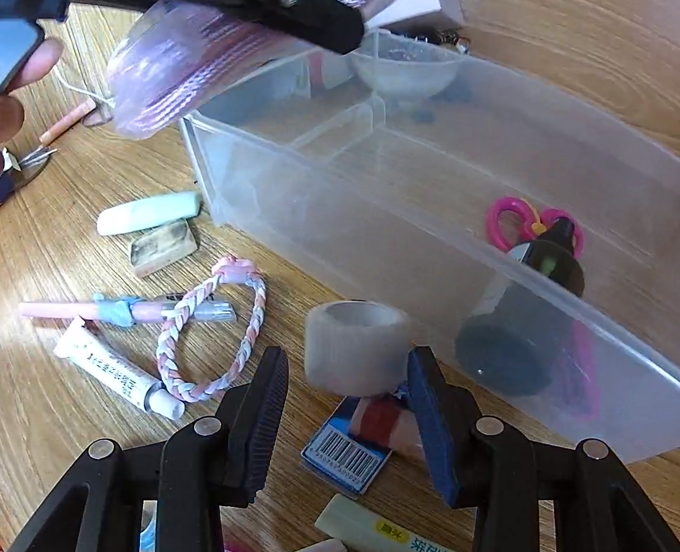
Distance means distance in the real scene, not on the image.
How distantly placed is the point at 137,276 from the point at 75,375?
2.61 inches

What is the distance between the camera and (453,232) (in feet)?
0.317

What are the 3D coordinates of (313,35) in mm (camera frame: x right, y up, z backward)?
(-8, 74, -95)

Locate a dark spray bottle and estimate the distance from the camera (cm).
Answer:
(528, 313), 9.3 cm

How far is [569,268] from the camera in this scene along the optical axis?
4.95 inches

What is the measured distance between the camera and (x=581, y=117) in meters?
0.163

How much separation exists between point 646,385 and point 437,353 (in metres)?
0.089

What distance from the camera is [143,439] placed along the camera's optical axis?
129 mm

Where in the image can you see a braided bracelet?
(211, 337)

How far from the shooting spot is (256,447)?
74 mm

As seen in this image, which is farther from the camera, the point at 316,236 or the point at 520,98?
the point at 520,98

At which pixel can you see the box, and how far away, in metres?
(645,325), 0.151 metres

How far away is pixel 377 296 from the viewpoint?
149mm

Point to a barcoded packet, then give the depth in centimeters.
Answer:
(352, 454), 12.2 centimeters

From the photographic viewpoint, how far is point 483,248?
9.2 centimetres

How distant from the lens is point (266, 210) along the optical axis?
0.525 ft

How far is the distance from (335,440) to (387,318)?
0.163 ft

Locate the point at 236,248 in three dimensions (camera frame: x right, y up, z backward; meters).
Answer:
(-0.057, 0.015, -0.195)

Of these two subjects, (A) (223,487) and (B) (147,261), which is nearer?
(A) (223,487)

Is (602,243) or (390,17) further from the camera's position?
(390,17)

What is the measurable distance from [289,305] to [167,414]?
0.076 meters

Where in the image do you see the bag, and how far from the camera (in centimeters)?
(175,66), 8.1 centimeters
